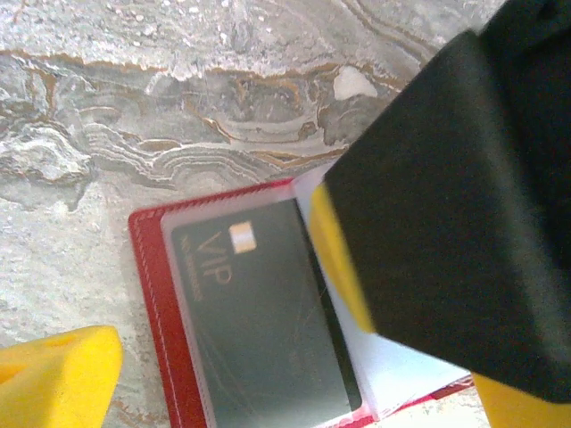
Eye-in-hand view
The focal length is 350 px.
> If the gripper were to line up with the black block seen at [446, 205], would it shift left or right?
Right.
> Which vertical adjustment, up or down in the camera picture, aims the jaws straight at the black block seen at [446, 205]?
Up.
